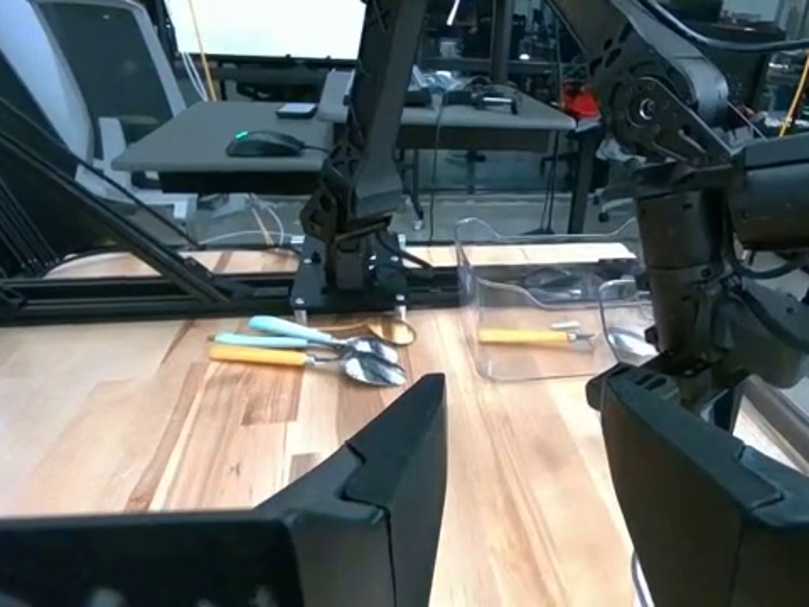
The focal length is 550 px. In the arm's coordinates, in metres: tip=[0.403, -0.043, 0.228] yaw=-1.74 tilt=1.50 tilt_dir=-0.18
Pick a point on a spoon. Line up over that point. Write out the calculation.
Spoon: pixel (366, 368)
Spot straight below the gripper: below the picture
Error right in the picture ≈ -0.109 m
Error up in the picture ≈ 0.343 m
Picture right, in the arm's axes = (cos(yaw), sin(yaw)) = (cos(-1.74), sin(-1.74)) = (-0.168, -0.986)
Picture up, in the arm's axes = (-sin(yaw), cos(yaw)) = (0.986, -0.168)
Move = error right × picture right + error up × picture up = -0.109 × (-0.168, -0.986) + 0.343 × (0.986, -0.168) = (0.357, 0.050) m
Target = tip + move = (0.403, -0.043) + (0.357, 0.050) = (0.760, 0.007) m
Length of the move = √(0.357² + 0.050²) = 0.360 m
Lined up to begin with (within 0.02 m)? 0.360 ≥ 0.02, so no
